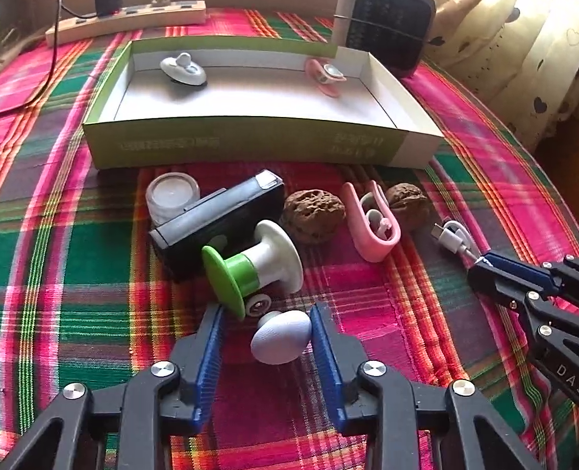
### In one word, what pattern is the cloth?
Plaid

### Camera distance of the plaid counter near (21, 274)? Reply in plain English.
The estimated depth of the plaid counter near (21, 274) from the camera is 11.0 cm.

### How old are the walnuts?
The photo can't show how old the walnuts are.

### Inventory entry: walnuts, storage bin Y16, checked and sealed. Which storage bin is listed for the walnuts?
The walnuts are listed in storage bin Y16.

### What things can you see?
There are two walnuts, a shallow open box, a small round white container, a green-and-white spool-shaped object, a black rectangular object, pink and white items, a white cable and black gripper jaws.

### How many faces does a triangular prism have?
Five faces

